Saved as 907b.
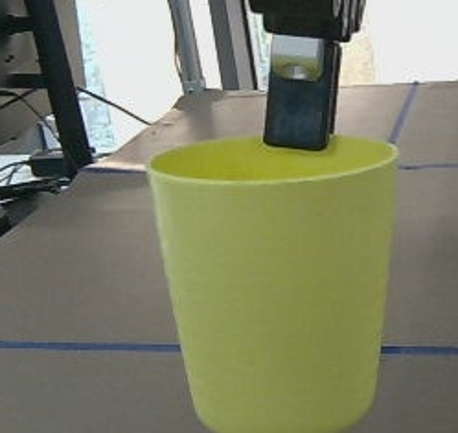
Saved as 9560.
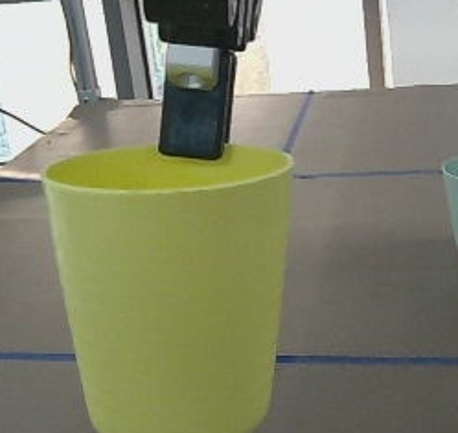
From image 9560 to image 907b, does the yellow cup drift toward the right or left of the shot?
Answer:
right
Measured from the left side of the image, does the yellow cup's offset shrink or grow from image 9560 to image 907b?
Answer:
grow
